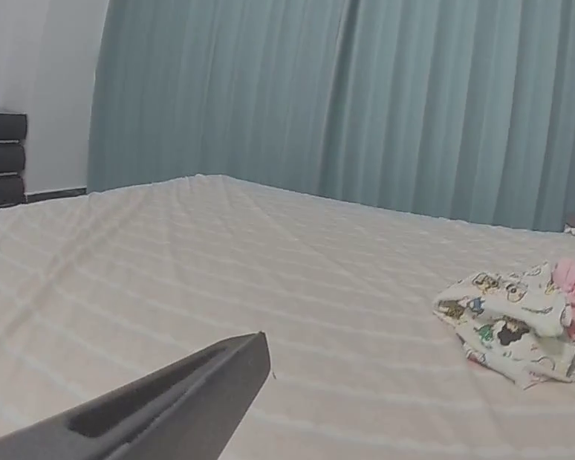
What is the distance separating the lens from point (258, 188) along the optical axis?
1702 millimetres

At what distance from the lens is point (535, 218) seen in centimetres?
163.2

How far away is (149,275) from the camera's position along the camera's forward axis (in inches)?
30.59

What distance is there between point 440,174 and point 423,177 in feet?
0.286

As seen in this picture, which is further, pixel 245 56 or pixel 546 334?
pixel 245 56

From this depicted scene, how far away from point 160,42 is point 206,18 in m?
0.364

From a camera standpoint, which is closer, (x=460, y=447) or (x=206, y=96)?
(x=460, y=447)

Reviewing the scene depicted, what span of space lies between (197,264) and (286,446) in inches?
19.82

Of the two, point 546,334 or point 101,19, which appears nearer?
point 546,334

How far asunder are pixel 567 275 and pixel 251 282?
604 millimetres

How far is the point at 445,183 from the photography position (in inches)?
69.68

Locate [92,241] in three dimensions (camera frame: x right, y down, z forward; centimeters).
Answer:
(-43.9, 3.6, 89.5)

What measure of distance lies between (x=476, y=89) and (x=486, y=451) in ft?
5.498

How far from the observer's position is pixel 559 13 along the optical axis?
1330 mm

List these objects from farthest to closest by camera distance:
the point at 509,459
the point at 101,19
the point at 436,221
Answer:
1. the point at 101,19
2. the point at 436,221
3. the point at 509,459

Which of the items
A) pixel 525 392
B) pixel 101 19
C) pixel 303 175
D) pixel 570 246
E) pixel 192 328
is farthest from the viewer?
pixel 101 19

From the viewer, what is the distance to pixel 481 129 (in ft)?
5.359

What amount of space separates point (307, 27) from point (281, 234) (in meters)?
1.304

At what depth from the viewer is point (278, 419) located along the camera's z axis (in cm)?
44.7

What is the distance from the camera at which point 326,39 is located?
6.094 ft

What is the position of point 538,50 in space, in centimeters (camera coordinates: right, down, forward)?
(114.5, -84.7, 142.3)

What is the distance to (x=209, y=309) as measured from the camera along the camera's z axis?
0.682 m

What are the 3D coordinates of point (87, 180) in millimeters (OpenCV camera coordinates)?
(-1437, -296, 2791)
